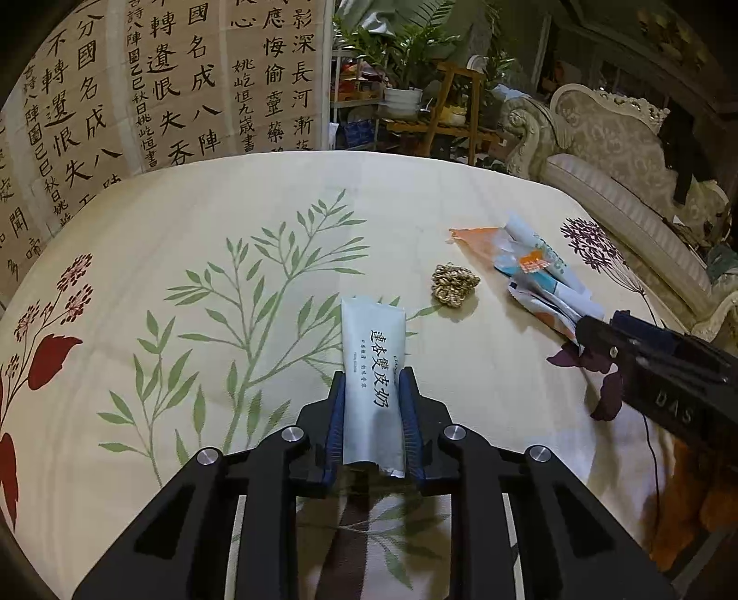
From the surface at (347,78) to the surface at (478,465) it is 156cm.
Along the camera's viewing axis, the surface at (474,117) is 91cm out.
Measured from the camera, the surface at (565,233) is 24cm away.
